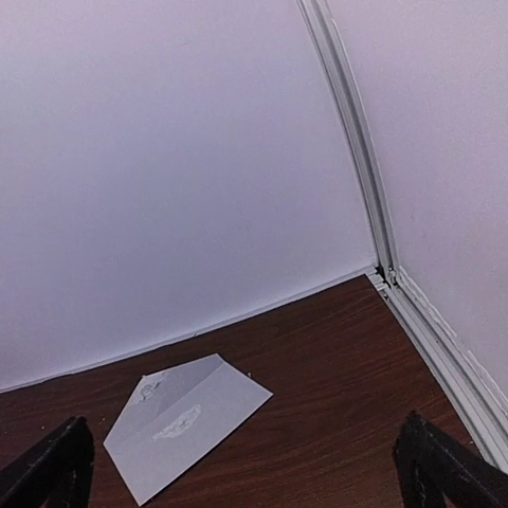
Tell me how much farther the gripper must advance to line up with the small pale grey paper envelope. In m, please. 0.273 m.
How far sideways must you move the gripper to be aligned with the small pale grey paper envelope? In m, please. 0.079 m left.
